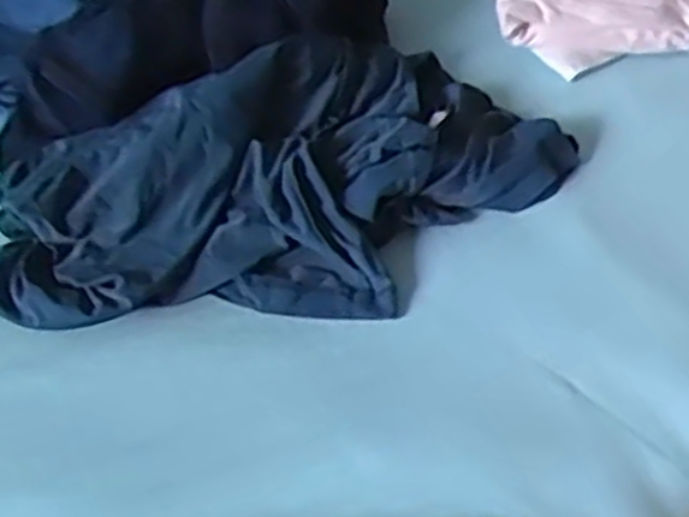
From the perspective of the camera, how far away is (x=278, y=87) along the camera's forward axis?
0.55 meters

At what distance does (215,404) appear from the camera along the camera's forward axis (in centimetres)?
45.9

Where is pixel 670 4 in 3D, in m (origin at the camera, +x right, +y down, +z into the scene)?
(0.212, -0.166, 0.582)

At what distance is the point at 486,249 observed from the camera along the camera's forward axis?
1.661 ft

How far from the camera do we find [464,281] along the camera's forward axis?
1.620ft

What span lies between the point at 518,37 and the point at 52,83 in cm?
29.6

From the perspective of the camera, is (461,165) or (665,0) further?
(665,0)

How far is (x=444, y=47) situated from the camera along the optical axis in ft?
2.04

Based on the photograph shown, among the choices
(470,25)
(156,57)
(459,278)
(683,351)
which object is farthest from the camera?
(470,25)

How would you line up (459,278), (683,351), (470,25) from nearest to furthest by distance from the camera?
(683,351) < (459,278) < (470,25)

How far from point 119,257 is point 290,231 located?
0.10 metres

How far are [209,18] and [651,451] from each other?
34.6 centimetres

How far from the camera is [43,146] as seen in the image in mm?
552

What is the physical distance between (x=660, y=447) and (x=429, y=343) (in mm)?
124

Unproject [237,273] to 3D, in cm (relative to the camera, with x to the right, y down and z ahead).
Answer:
(-5.9, 0.8, 50.1)

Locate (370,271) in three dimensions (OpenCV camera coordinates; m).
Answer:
(0.014, 0.007, 0.490)

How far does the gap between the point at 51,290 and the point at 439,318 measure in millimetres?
208

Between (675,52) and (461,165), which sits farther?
(675,52)

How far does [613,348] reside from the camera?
0.45 meters

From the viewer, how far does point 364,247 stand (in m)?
0.49

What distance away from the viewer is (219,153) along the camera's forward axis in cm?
52.4

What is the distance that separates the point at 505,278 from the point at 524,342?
0.145ft

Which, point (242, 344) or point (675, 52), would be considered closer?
point (242, 344)
